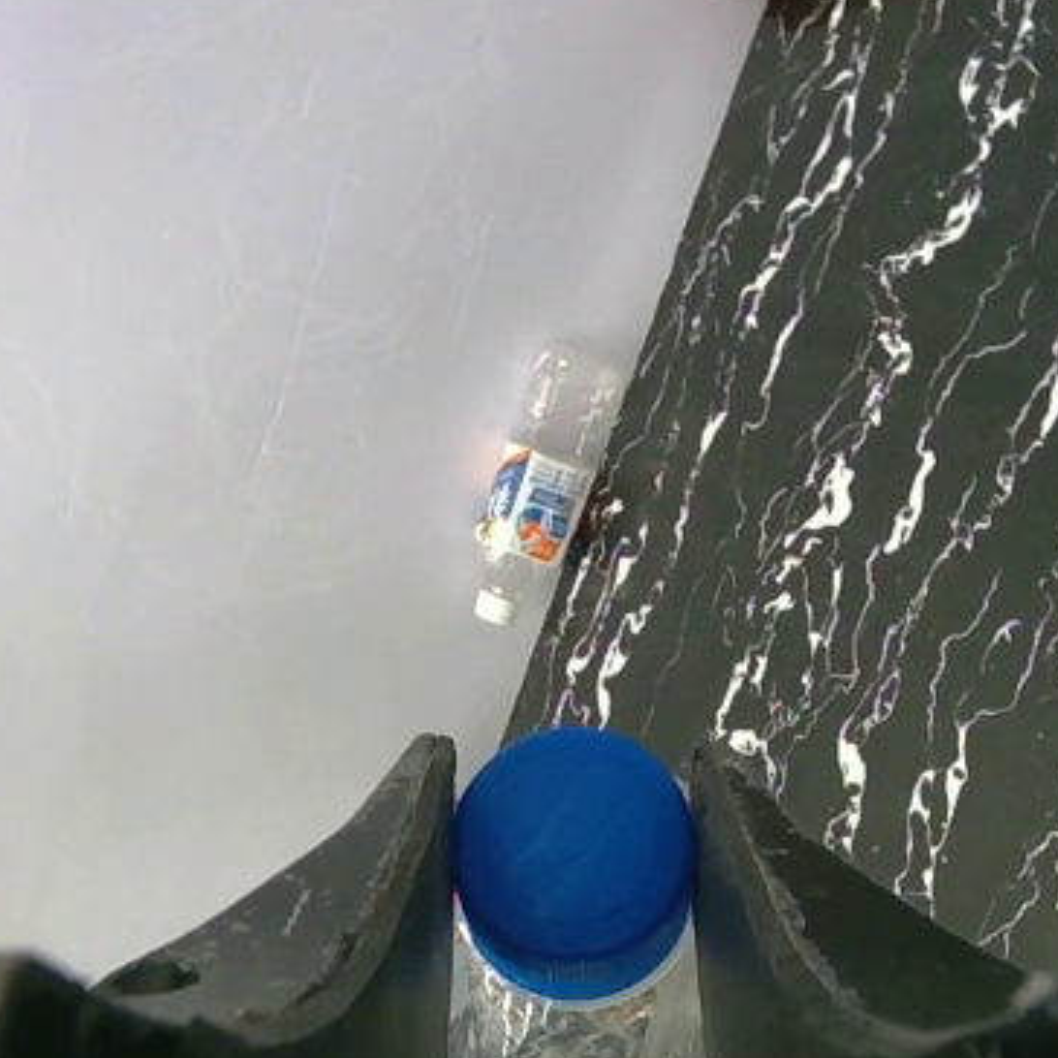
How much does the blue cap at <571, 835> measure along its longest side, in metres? 0.031
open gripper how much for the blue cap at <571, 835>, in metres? 0.021
